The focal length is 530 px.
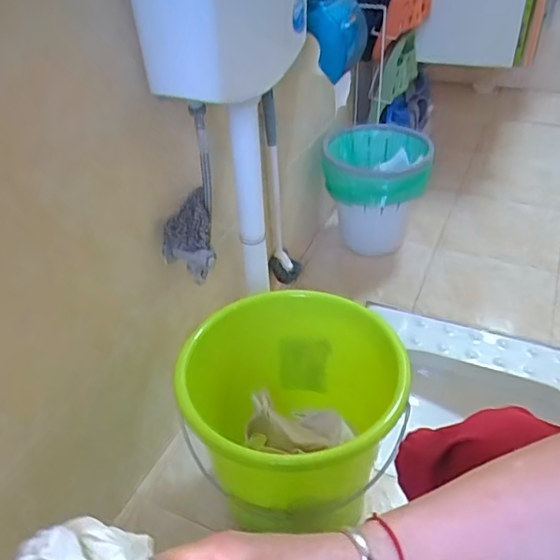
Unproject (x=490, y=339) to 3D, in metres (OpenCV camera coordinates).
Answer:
(0.467, 0.132, 1.183)

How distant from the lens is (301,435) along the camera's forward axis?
0.809 meters

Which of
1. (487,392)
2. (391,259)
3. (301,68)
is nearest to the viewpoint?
(301,68)

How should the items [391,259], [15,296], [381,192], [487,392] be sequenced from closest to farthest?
1. [15,296]
2. [487,392]
3. [381,192]
4. [391,259]

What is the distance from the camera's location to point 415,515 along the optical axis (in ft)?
1.053

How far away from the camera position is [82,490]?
74.6cm

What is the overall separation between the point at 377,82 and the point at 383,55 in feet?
0.402

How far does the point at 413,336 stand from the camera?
1.220m

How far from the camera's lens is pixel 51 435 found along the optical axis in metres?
0.707

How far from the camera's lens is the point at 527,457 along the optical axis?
335 millimetres

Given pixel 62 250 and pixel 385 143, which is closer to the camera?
pixel 62 250

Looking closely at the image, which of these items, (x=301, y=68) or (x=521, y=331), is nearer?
(x=301, y=68)

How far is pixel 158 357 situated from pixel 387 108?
3.263ft

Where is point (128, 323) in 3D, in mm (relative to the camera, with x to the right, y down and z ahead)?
(-231, 66, 810)

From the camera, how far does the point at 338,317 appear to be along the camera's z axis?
0.856 m

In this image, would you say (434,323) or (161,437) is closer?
(161,437)

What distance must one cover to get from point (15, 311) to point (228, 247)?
461 millimetres

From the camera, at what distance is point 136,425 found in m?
0.838

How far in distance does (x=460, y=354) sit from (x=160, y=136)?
79.3 centimetres

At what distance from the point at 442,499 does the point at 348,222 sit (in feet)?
3.461

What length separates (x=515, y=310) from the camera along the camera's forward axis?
1317 millimetres

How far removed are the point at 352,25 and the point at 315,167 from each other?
1.177 feet

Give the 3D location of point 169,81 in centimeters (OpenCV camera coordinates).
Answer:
(-18.3, -32.8, 88.2)
